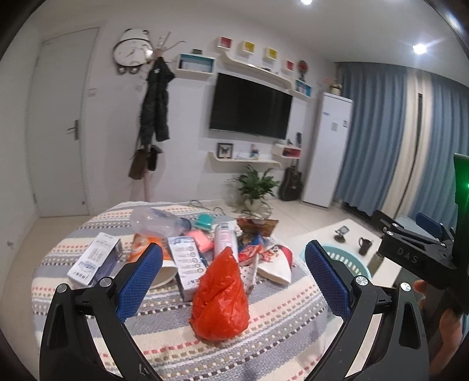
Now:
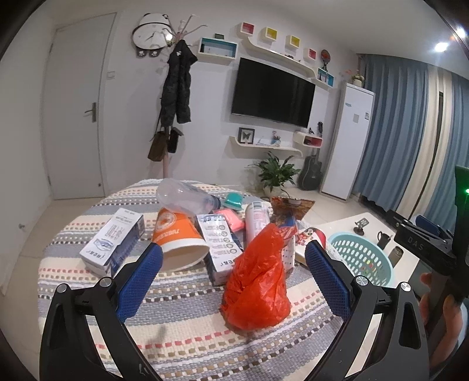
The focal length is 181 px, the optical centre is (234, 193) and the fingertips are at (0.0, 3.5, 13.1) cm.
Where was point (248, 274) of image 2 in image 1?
[209, 292]
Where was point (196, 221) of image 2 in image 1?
[167, 244]
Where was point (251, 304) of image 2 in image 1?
[211, 318]
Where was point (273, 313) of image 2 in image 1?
[231, 326]
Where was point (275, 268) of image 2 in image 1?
[233, 286]
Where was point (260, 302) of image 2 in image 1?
[219, 316]
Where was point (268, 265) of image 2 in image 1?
[224, 285]
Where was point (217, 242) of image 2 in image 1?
[186, 263]
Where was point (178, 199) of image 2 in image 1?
[149, 224]
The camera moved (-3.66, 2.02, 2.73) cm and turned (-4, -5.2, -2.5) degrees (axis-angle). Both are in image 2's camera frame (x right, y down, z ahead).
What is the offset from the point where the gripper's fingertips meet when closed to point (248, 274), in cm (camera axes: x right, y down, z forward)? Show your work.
In image 1: (209, 292)
Lens distortion: too large to triangulate
Estimated depth ≈ 20.3 cm
Right of the camera ≈ 1.7 cm
Down from the camera ≈ 9.7 cm
Offset = (right, down, depth) − fingertips = (1.7, 9.7, 20.3) − (0.0, 3.5, 13.1) = (1.7, 6.2, 7.2) cm
Would closing now pinch that exact spot? no
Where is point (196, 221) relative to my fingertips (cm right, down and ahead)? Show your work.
In image 1: (167, 244)
Lens distortion: too large to triangulate
Estimated depth ≈ 32.7 cm
Right of the camera ≈ -7.1 cm
Down from the camera ≈ 5.2 cm
Offset = (right, down, depth) − fingertips = (-7.1, 5.2, 32.7) − (0.0, 3.5, 13.1) = (-7.1, 1.7, 19.6) cm
Would closing now pinch that exact spot? no
